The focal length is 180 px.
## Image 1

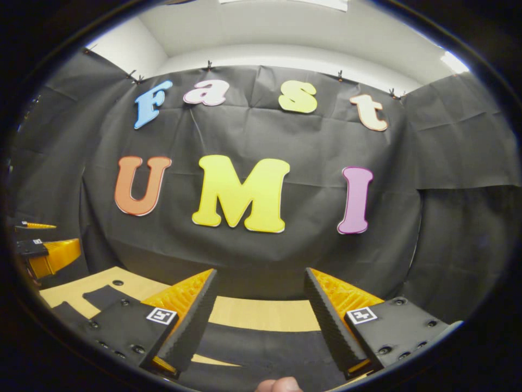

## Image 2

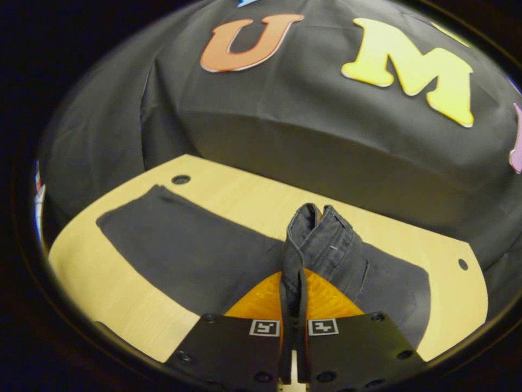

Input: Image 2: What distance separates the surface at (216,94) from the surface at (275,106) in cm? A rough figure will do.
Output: 19
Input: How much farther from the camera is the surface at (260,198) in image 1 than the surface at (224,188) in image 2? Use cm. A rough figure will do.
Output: 22
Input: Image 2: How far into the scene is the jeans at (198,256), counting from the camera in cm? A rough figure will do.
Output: 23
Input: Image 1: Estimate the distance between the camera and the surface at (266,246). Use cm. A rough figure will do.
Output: 62
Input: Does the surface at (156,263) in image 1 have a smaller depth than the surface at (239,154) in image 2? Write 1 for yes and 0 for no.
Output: 0
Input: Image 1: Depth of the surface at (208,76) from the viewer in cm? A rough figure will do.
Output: 72
